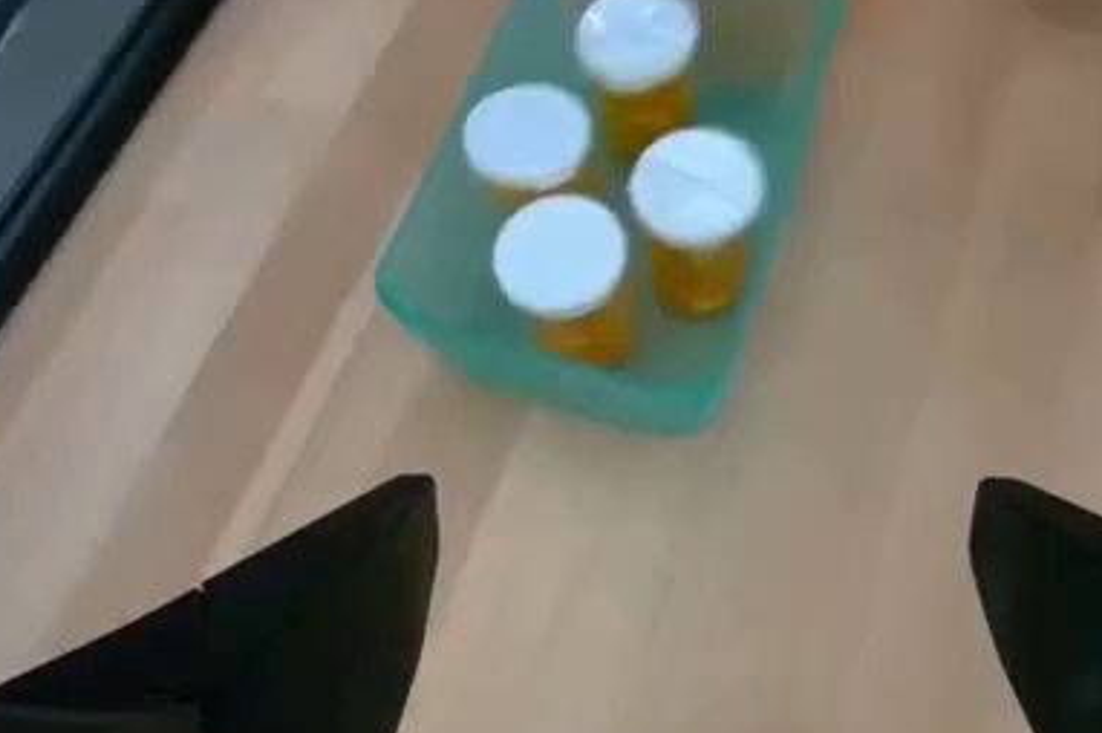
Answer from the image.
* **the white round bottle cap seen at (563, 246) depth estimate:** 32 centimeters
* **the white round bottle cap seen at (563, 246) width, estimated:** 4 centimeters
